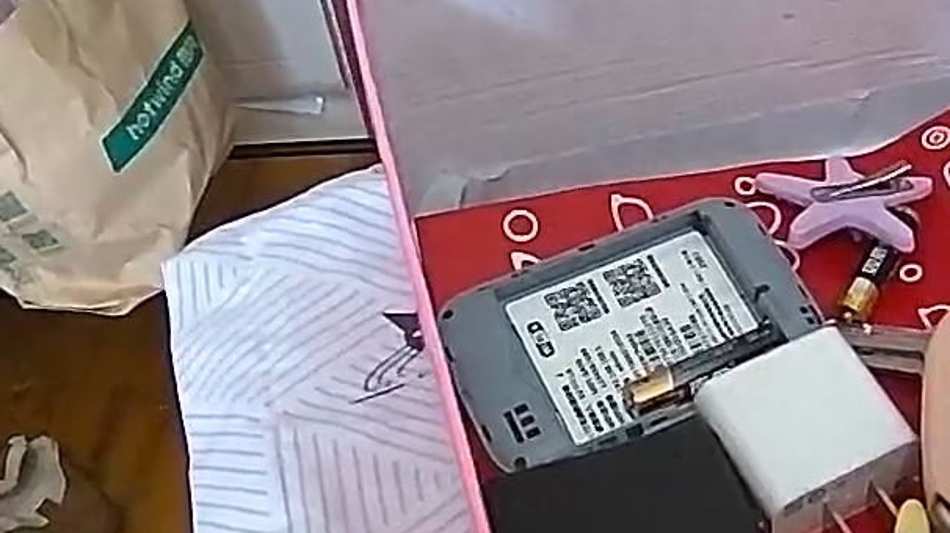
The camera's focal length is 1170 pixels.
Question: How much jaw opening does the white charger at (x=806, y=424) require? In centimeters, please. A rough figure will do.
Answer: Just about 4 cm.

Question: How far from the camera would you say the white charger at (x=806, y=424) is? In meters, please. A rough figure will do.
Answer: Depth: 0.28 m.

